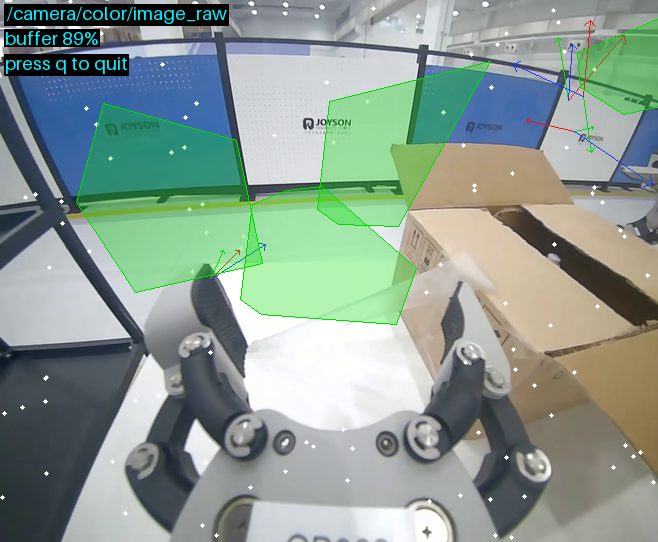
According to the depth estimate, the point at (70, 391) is 18.7 in from the camera.
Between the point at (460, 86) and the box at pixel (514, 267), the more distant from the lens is the point at (460, 86).
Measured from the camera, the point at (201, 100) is 68.6 in away.
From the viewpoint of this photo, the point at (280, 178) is 87.8 in away.
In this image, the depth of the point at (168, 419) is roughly 2.9 in.
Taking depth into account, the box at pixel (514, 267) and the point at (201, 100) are 90.0 in apart.
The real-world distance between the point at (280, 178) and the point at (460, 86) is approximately 68.5 in.
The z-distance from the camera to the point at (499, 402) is 3.1 in.
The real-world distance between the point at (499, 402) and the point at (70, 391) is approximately 29.9 in.
